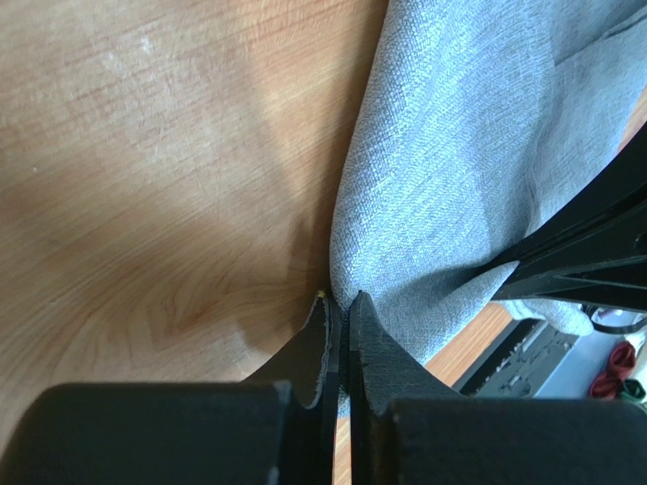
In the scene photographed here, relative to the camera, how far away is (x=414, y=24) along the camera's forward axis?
12.2 cm

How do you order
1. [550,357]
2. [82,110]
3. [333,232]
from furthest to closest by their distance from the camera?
[550,357]
[333,232]
[82,110]

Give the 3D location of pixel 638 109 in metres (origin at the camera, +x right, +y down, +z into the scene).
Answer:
(0.228, -0.096, 0.302)

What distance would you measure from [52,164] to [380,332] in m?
0.08

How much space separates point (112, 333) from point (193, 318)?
0.068 feet

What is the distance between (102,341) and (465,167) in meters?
0.13

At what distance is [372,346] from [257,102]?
6.4 centimetres

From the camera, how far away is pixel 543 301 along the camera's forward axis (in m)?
0.24

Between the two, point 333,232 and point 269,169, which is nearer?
point 269,169

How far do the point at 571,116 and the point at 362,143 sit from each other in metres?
0.15

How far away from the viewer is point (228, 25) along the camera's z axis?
0.317 ft

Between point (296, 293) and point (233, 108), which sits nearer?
point (233, 108)

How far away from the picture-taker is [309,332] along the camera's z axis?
0.10 meters

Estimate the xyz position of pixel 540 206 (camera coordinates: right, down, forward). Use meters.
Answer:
(0.112, -0.019, 0.219)

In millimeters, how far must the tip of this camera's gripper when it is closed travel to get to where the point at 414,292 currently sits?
35

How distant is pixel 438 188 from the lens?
158mm

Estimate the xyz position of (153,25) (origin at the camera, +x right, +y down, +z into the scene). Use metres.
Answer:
(-0.033, -0.043, 0.088)

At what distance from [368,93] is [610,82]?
0.594 ft

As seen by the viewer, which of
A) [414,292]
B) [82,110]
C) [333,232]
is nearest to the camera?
[82,110]

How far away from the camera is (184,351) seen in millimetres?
124

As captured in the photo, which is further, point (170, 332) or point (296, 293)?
point (296, 293)

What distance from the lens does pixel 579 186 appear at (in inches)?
9.52

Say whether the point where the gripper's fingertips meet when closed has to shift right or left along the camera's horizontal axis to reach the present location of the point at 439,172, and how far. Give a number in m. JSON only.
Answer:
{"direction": "right", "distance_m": 0.034}

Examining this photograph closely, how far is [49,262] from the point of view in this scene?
9.3 centimetres

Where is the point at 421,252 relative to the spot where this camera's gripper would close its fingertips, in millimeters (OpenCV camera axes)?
(29, -17, 14)

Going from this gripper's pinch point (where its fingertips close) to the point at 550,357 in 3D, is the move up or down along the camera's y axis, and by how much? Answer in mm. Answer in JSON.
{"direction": "down", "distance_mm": 87}

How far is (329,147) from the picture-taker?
0.13 metres
